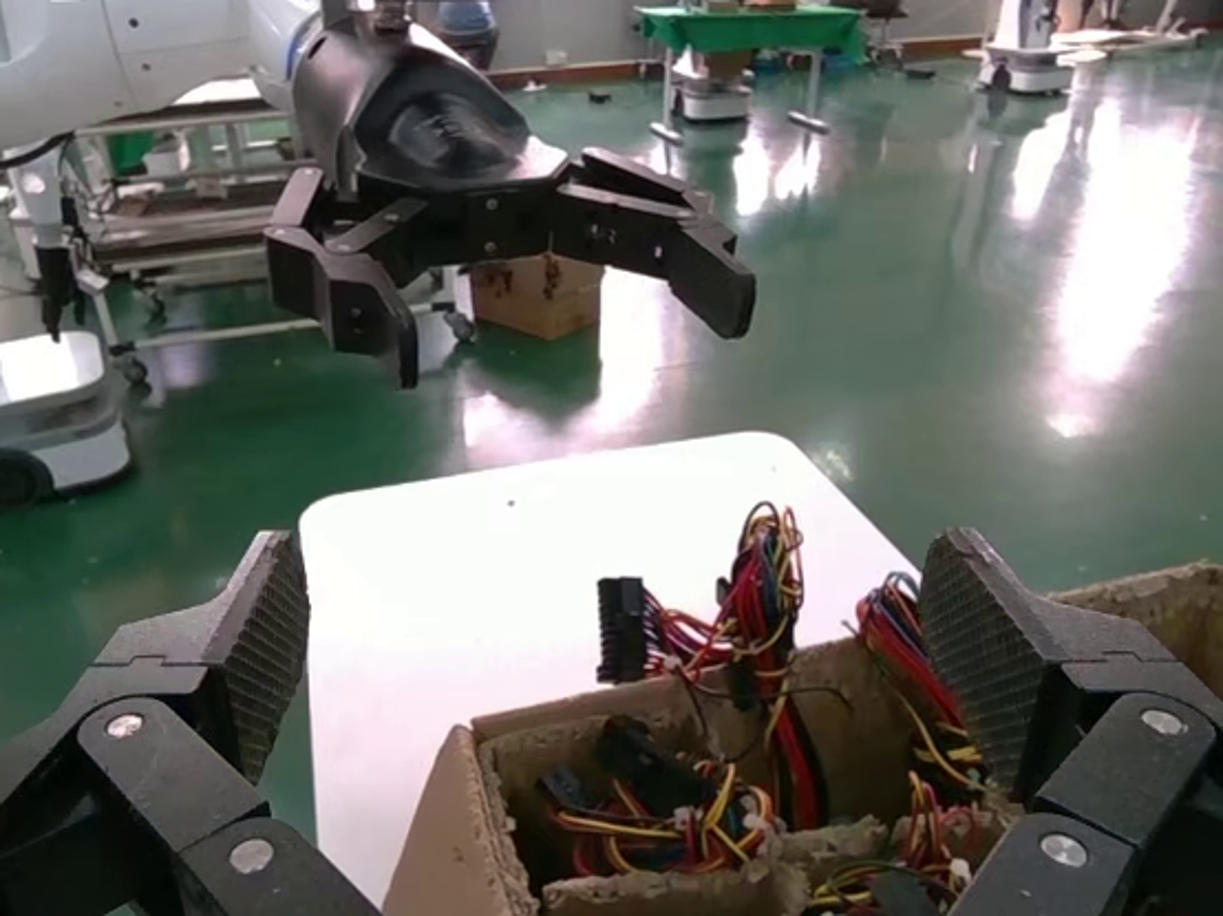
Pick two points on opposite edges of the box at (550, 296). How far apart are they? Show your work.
Real size ~ 43.9 cm
Edge pixels: (473, 296), (599, 296)
Apparent size = 599 - 473 = 126 px
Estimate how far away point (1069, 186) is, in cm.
388.2
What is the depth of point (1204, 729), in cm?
9.6
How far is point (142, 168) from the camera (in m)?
3.314
